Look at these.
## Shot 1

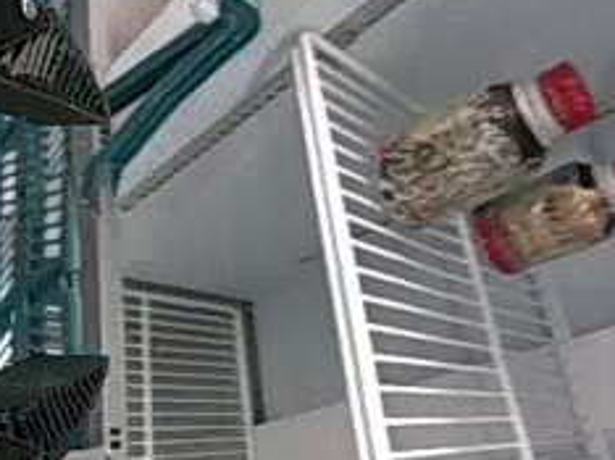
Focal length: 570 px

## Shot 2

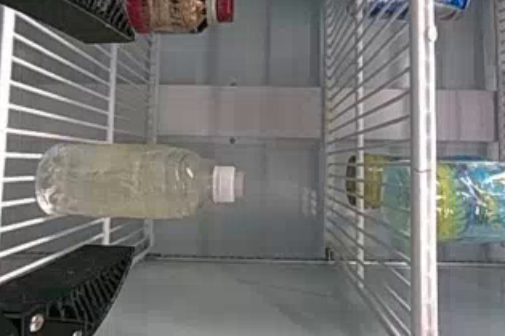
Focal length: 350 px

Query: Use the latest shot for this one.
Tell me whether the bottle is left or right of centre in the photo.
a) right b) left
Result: b
